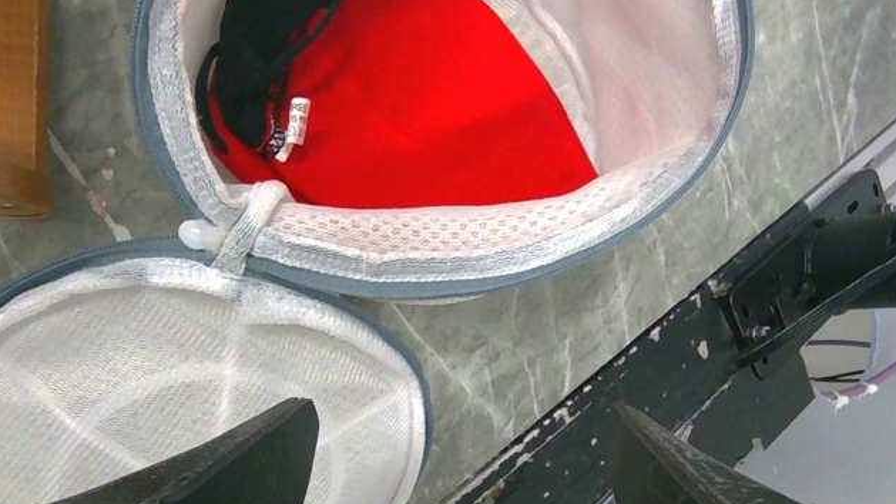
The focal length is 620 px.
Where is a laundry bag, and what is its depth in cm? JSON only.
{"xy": [636, 60], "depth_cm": 23.2}
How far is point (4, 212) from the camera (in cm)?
20.7
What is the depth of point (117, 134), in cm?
23.3
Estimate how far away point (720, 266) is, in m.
0.40
